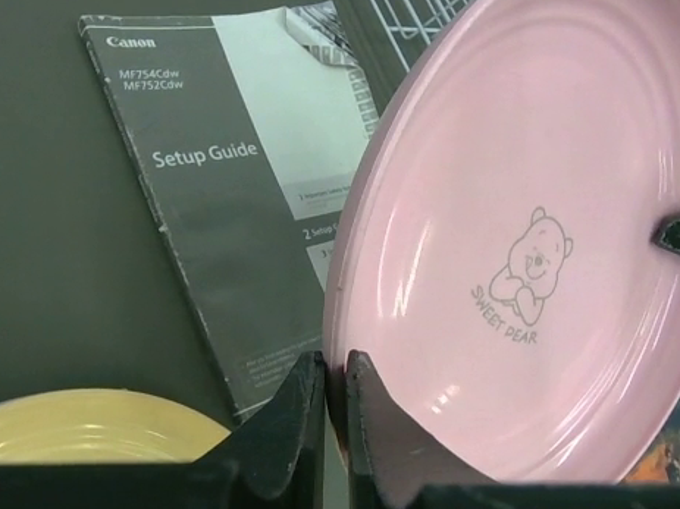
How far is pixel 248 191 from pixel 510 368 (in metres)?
0.214

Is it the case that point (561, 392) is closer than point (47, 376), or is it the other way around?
point (561, 392)

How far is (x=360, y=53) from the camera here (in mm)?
480

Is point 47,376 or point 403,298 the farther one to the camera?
point 47,376

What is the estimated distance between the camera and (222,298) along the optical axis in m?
0.325

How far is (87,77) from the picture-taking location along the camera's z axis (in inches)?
13.26

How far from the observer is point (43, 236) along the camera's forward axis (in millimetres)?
290

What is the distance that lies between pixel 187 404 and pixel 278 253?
10.8cm

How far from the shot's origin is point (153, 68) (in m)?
0.357

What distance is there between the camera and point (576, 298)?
21.8 centimetres

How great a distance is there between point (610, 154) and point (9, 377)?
0.271m

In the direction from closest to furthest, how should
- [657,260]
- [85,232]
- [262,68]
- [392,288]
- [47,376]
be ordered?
[392,288] < [657,260] < [47,376] < [85,232] < [262,68]

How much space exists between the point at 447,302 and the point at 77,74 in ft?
0.885

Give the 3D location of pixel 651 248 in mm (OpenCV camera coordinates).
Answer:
(129, -2, 238)

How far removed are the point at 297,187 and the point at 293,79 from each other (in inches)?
3.23

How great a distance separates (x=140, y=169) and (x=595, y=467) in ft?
0.895

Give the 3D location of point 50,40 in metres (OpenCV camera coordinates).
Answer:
(-0.166, -0.123, 0.333)

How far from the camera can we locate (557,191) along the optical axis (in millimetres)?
200

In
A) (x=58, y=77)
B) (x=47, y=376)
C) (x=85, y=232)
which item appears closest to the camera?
(x=47, y=376)

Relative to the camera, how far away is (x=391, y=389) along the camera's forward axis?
16.5 centimetres

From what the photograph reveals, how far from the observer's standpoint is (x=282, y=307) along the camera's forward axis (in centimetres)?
34.4

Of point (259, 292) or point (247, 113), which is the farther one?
point (247, 113)

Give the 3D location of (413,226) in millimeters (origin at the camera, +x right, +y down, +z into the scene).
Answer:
(21, -8, 163)
